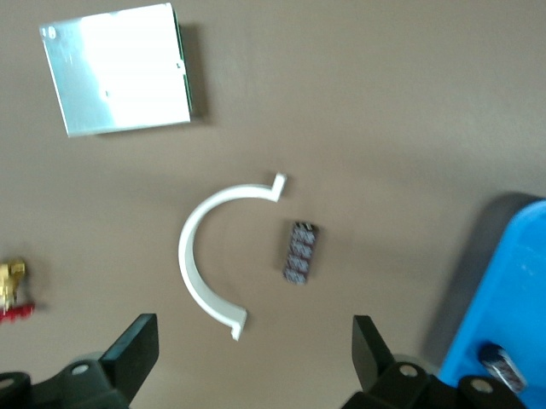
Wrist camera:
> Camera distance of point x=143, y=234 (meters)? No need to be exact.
That's 0.39 m.
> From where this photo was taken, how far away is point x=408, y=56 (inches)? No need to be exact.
I'd say 12 in.
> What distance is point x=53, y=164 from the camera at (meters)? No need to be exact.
Around 0.38 m.
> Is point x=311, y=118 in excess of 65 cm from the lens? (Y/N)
N
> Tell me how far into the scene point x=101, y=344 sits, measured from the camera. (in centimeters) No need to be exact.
Around 44 cm.
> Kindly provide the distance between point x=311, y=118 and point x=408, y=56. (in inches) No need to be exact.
The distance is about 4 in.
